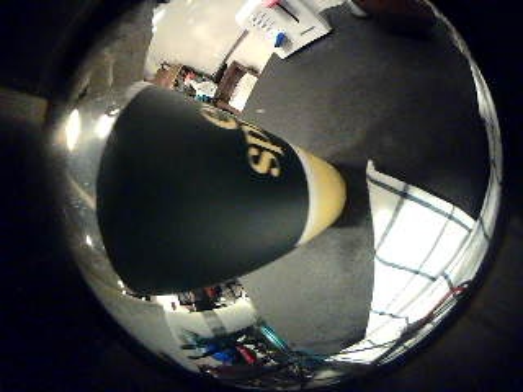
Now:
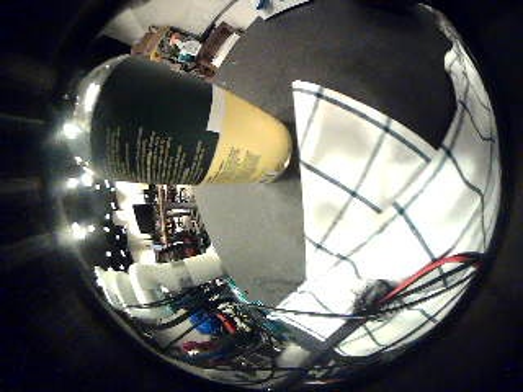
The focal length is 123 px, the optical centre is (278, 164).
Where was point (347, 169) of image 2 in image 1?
[415, 258]
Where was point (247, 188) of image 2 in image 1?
[304, 269]
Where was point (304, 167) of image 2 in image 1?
[380, 262]
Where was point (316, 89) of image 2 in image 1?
[400, 186]
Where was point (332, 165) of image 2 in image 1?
[405, 258]
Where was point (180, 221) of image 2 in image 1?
hidden
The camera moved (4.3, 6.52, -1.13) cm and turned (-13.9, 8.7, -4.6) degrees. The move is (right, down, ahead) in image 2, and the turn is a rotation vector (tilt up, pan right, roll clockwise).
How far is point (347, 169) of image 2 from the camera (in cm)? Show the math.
Match in image 1: (415, 258)
Lens distortion: too large to triangulate
Depth ≈ 8.5 cm
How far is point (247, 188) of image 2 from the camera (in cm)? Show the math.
Match in image 1: (304, 269)
Lens distortion: too large to triangulate
Depth ≈ 15.9 cm
